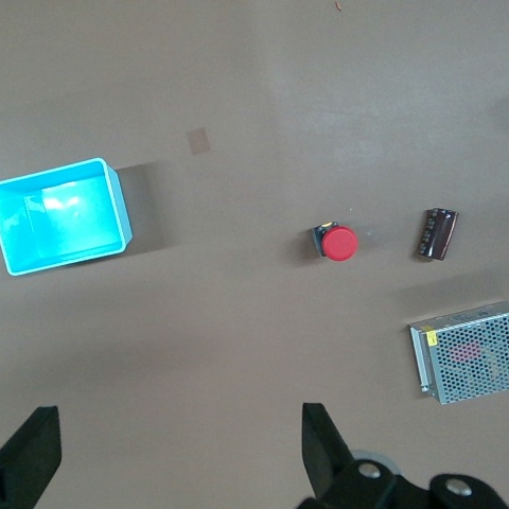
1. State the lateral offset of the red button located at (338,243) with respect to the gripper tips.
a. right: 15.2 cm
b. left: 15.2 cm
a
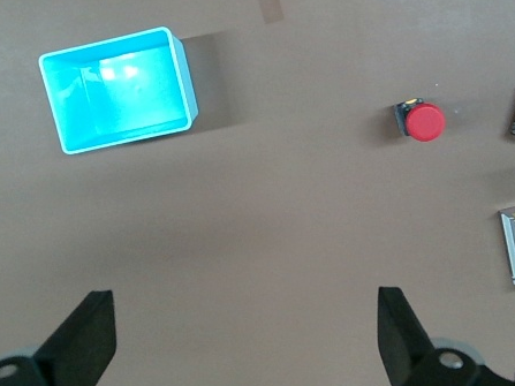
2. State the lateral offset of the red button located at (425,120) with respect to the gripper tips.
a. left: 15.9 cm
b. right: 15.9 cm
b
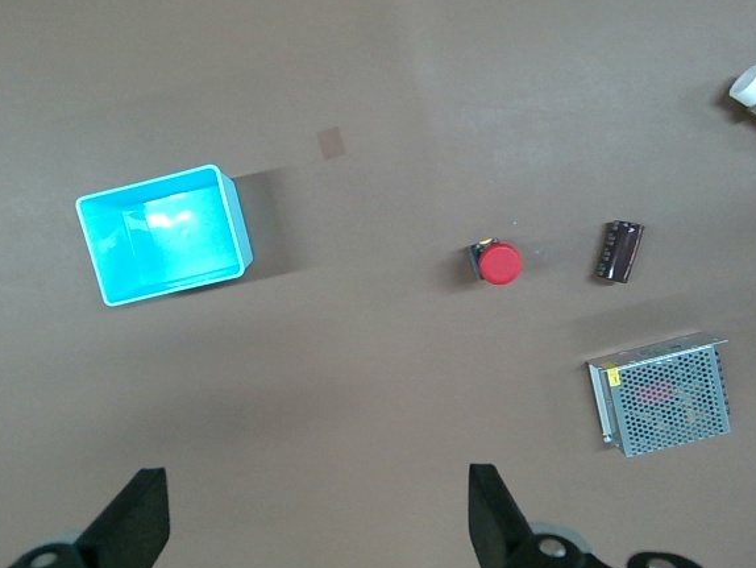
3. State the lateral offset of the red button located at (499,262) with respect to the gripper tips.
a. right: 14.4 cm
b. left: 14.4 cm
a
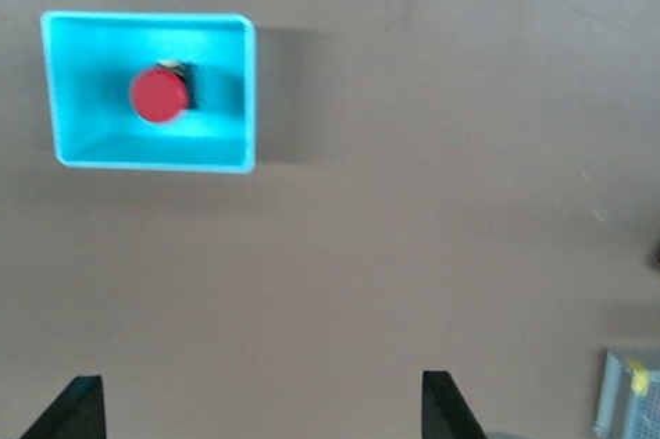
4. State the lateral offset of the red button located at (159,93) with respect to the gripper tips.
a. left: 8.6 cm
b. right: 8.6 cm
a
